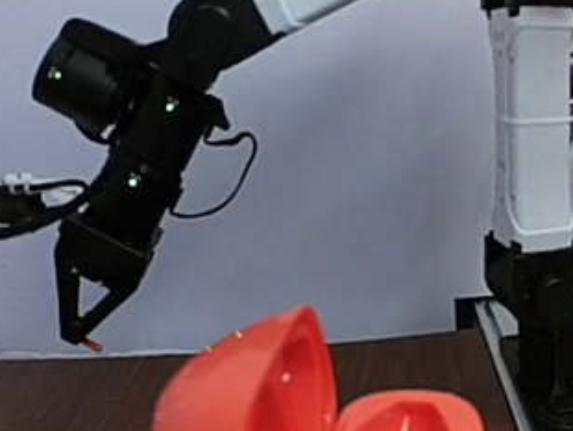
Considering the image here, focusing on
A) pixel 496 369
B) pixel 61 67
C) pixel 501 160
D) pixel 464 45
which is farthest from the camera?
pixel 464 45

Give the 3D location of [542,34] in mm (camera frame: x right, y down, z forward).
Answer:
(185, -134, 414)

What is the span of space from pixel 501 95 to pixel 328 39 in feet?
0.93

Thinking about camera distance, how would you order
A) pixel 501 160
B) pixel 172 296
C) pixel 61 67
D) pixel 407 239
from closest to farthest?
pixel 61 67
pixel 501 160
pixel 407 239
pixel 172 296

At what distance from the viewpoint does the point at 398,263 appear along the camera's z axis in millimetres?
739

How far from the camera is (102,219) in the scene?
418mm

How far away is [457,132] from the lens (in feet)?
2.27

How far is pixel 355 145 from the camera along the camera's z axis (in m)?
0.71

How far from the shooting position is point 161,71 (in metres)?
0.41

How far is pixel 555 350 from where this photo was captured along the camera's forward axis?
47.2 centimetres

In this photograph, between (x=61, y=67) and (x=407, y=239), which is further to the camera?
(x=407, y=239)

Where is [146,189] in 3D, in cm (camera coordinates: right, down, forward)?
(-9.6, -1.7, 42.3)

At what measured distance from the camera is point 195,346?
2.630 ft

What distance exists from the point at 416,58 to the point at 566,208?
0.952 feet

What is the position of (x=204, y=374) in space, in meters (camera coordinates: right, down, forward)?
(-0.010, 0.019, 0.074)

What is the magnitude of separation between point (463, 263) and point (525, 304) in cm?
26.3

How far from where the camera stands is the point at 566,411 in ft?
1.49

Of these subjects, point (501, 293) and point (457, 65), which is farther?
point (457, 65)

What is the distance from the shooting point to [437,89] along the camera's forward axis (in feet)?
2.24

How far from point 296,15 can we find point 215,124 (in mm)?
96

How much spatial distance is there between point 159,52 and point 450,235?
44.1 cm

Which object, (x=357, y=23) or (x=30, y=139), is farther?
(x=30, y=139)

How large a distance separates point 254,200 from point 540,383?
39.6 centimetres
